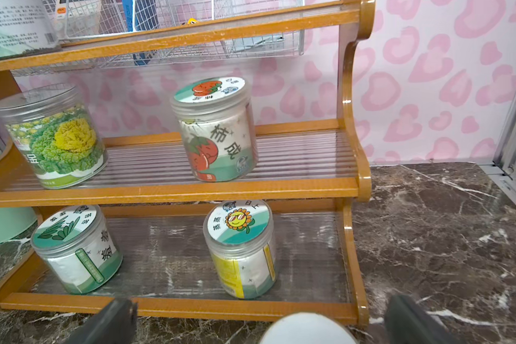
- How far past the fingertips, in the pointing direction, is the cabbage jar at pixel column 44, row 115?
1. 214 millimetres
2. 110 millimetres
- 1
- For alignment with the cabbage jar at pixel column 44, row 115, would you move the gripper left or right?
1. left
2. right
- 1
